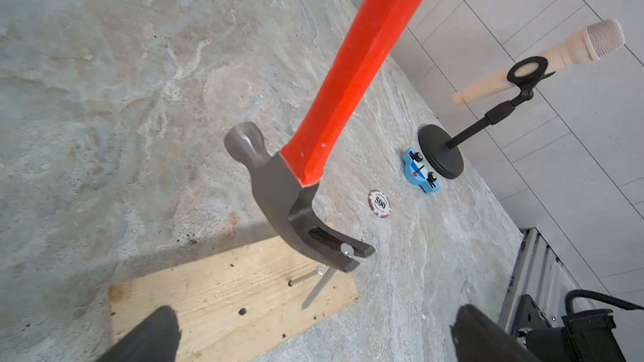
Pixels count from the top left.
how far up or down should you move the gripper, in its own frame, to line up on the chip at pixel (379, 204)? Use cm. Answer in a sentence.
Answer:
The TCP, moving up or down in the gripper's frame to center on the chip at pixel (379, 204), needs to go 16.6cm down.
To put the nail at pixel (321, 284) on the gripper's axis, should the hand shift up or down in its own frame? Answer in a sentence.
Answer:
In gripper coordinates, the vertical direction toward the nail at pixel (321, 284) is down.
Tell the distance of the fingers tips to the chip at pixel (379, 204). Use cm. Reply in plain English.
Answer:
Straight-line range from the fingertips to the chip at pixel (379, 204): 33.3cm.
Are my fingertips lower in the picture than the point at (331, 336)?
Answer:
No.
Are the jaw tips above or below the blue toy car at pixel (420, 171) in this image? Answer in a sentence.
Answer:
The jaw tips appear below the blue toy car at pixel (420, 171) in the image.
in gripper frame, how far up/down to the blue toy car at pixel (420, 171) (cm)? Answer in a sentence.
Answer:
The up/down offset of the blue toy car at pixel (420, 171) from the tool axis, in the gripper's own frame, is 16.1cm down.
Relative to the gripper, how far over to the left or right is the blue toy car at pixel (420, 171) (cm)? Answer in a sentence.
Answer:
The sideways correction needed to align the end effector with the blue toy car at pixel (420, 171) is 17.0cm right.
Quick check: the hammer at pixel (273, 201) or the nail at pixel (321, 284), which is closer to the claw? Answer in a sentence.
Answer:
Between the hammer at pixel (273, 201) and the nail at pixel (321, 284), the closer to the fingers is the hammer.
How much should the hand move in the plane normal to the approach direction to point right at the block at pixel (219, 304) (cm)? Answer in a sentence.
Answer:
In the gripper frame, pointing the fingers straight at the block at pixel (219, 304) calls for a shift of 7.2cm left and 10.7cm down.
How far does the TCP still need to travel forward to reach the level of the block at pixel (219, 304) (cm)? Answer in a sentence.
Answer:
Ignoring sideways offset, the block at pixel (219, 304) is ahead of the fingertips along the tool axis by 8.3cm.
